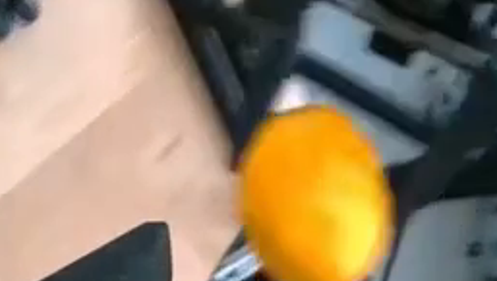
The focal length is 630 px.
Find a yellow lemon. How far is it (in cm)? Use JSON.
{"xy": [314, 187], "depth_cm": 21.0}
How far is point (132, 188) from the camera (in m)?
0.499
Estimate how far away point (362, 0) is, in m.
0.245
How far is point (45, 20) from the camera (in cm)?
44.4
